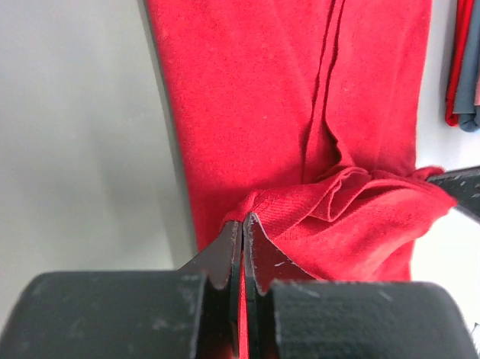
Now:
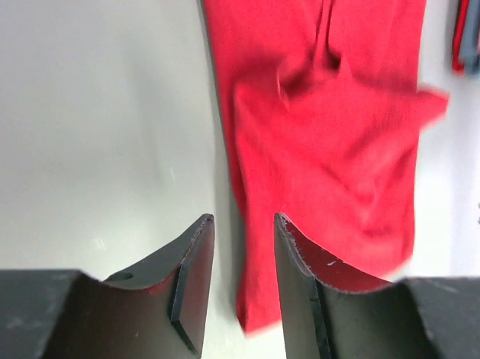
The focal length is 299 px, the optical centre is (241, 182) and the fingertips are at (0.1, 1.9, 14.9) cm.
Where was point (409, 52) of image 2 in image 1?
[408, 125]
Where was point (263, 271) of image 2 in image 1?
out of view
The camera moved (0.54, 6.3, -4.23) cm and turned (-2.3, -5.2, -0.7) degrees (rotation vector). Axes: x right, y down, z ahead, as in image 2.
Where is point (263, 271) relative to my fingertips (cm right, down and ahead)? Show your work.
Match in image 1: out of view, so can't triangulate
Depth ≈ 22.2 cm
Right of the camera = (x - centre x) × depth / focal length = (263 - 241) × 22.2 / 299 = 1.6 cm
Down from the camera = (y - centre y) × depth / focal length = (271 - 182) × 22.2 / 299 = 6.6 cm
From the fingertips = (right, down, depth) - fingertips = (1.6, 6.6, 22.2) - (0.1, 1.9, 14.9) = (1.5, 4.7, 7.3) cm
Between the fingers? no
